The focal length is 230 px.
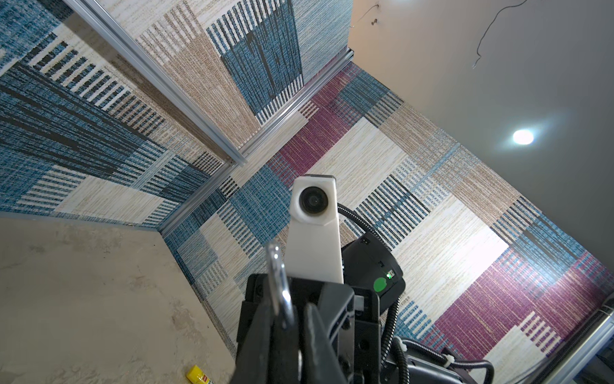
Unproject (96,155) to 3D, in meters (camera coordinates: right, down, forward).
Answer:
(-0.471, -0.077, 0.480)

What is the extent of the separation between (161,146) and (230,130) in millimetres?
213

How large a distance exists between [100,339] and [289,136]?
0.711 meters

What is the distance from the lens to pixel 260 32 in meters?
0.554

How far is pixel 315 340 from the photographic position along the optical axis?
7.5cm

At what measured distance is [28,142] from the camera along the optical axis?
14.79 inches

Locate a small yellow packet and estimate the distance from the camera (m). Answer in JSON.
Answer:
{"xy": [203, 382], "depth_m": 0.503}

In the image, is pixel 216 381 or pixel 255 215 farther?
pixel 255 215

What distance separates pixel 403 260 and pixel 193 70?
2.453 feet

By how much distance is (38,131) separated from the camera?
37.5 cm

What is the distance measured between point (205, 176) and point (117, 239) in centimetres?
31.4

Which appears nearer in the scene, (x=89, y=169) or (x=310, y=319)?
(x=310, y=319)

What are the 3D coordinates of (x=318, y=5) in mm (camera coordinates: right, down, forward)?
(30, -472, 619)

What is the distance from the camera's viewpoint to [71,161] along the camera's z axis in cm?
45.0

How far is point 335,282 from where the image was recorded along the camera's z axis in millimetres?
164

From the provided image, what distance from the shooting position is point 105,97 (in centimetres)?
41.9

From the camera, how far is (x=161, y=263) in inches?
26.86

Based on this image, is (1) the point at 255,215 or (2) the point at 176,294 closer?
(2) the point at 176,294
